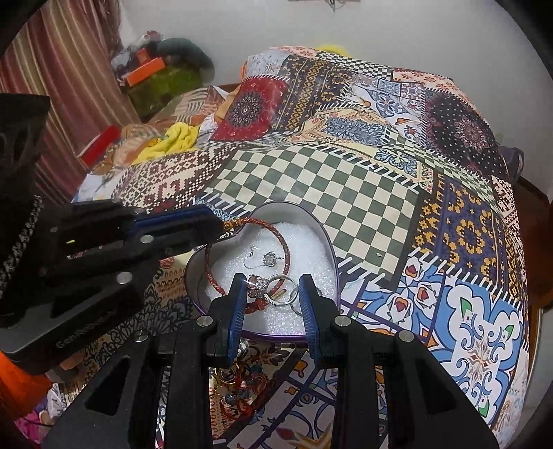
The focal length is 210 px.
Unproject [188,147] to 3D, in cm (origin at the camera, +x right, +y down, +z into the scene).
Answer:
(-21.9, -22.0, 51.8)

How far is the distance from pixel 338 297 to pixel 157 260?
101 mm

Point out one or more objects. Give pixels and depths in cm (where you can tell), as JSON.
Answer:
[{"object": "small silver earring", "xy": [266, 258], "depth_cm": 14.5}, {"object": "stone-set ring", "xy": [268, 288]}, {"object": "bracelet", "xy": [276, 235]}, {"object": "tin", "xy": [325, 241], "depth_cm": 13.9}, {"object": "patchwork bedspread", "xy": [345, 193], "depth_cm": 18.9}]

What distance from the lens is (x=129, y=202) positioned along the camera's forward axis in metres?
0.25

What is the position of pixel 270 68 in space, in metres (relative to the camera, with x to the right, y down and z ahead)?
(0.002, -0.422, 0.449)

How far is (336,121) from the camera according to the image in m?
0.32

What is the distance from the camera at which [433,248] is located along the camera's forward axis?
0.15 metres

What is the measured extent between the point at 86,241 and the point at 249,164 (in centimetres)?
17.4

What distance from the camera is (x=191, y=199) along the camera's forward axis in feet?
0.75

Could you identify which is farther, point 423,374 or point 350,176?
point 350,176

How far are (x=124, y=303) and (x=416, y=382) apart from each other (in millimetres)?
110

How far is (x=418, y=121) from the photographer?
0.35 meters

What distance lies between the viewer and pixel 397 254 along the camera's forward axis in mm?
153

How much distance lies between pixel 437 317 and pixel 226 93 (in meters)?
1.00

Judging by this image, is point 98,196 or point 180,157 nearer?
point 180,157

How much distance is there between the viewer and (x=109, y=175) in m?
0.63

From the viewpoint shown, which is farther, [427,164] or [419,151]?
[419,151]

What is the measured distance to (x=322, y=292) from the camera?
0.12 metres
